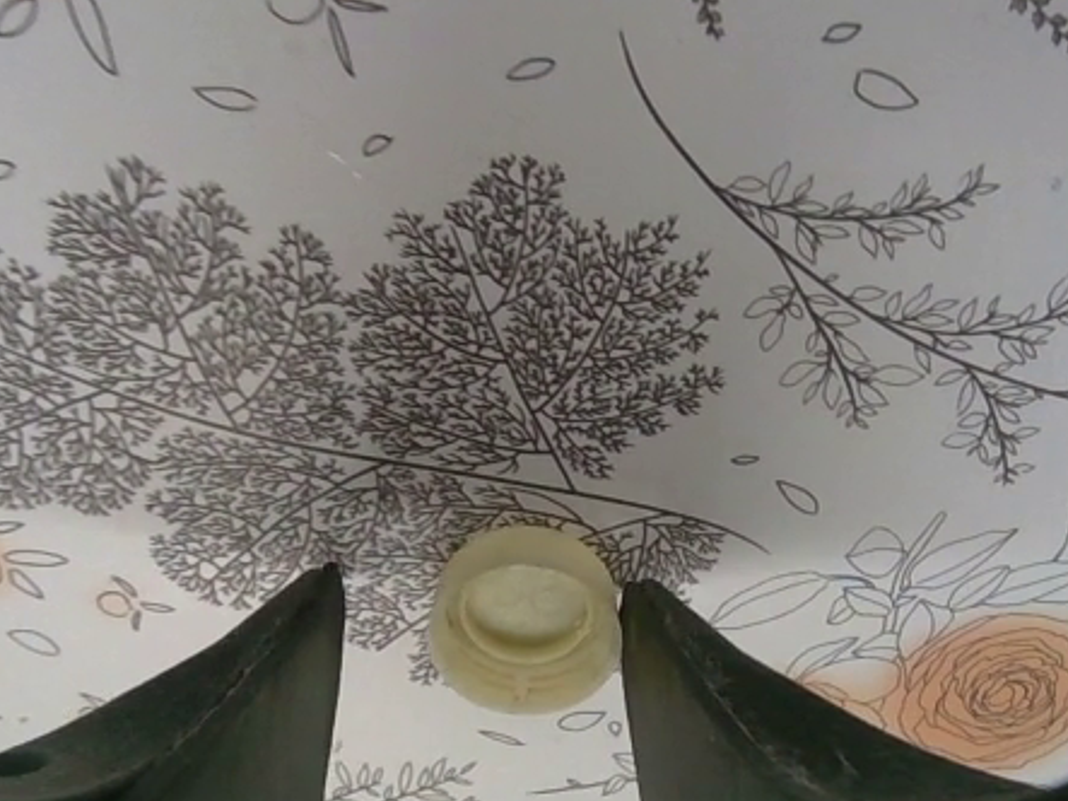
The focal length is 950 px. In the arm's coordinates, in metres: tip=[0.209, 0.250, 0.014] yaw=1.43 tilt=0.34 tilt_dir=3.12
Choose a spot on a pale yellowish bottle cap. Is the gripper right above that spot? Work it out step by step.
Pale yellowish bottle cap: at (524, 614)
Spot straight below the gripper: (480, 593)
Gap right in the image ≈ 0.007 m
Gap up in the image ≈ -0.003 m
Image right, in the arm's axes = (cos(yaw), sin(yaw)) = (cos(1.43), sin(1.43)) = (0.140, 0.990)
Image up, in the arm's axes = (-sin(yaw), cos(yaw)) = (-0.990, 0.140)
Move = gap right · image right + gap up · image up = 0.007 · (0.140, 0.990) + (-0.003) · (-0.990, 0.140) = (0.004, 0.007) m
New position = tip + move = (0.209, 0.250) + (0.004, 0.007) = (0.213, 0.257) m
Length of the move = √(0.004² + 0.007²) = 0.008 m
Lined up (within 0.02 m)? 0.008 < 0.02, so yes
